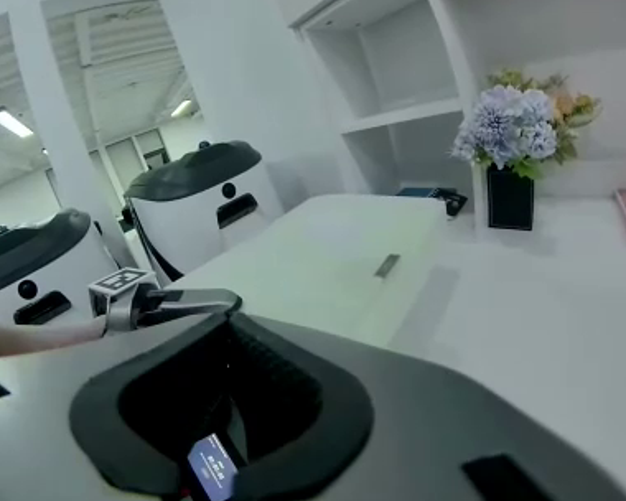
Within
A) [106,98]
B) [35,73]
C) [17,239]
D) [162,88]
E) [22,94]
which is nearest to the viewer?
[17,239]

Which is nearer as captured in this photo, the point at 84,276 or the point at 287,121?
the point at 84,276

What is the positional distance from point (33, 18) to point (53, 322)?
1.569 m

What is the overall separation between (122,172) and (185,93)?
1566 millimetres

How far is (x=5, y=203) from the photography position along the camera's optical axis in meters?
1.928

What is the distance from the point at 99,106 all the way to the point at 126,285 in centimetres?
386.4

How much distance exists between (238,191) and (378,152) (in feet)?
1.408

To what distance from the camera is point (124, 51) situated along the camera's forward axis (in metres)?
1.442

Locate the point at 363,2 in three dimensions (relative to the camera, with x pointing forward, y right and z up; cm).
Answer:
(33.3, 12.9, 43.5)

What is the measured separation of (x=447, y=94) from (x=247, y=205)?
2.067 ft

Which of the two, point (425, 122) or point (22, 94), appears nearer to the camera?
point (425, 122)

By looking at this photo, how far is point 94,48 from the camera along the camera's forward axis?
1185mm

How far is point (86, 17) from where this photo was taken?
2.355 feet

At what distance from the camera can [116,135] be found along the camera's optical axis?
2.480 m

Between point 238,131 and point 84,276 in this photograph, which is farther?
point 238,131

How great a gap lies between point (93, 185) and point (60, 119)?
404mm

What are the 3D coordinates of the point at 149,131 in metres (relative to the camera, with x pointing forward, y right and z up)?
(2.881, -2.408, 1.770)

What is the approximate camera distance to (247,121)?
100.7 centimetres

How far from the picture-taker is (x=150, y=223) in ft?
2.250

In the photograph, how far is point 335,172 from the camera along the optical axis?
86.3cm

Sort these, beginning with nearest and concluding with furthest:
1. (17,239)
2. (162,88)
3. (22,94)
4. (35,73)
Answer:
(17,239)
(35,73)
(22,94)
(162,88)

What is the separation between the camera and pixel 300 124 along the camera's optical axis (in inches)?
32.95

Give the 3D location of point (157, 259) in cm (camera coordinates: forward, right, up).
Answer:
(75.9, -53.2, -5.1)
